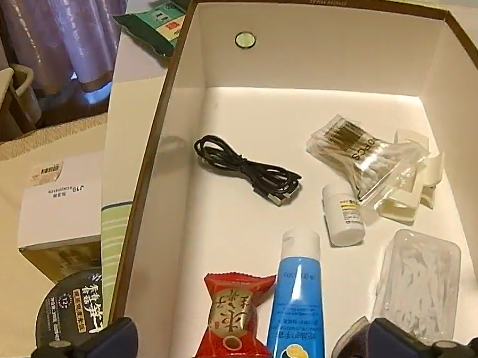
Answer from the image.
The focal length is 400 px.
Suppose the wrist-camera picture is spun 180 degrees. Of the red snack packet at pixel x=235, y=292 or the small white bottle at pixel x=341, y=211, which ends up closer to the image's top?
the red snack packet
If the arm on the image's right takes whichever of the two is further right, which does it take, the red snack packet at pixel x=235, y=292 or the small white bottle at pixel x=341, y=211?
the small white bottle
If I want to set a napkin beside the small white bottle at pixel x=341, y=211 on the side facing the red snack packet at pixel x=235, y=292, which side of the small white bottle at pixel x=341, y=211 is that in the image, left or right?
left
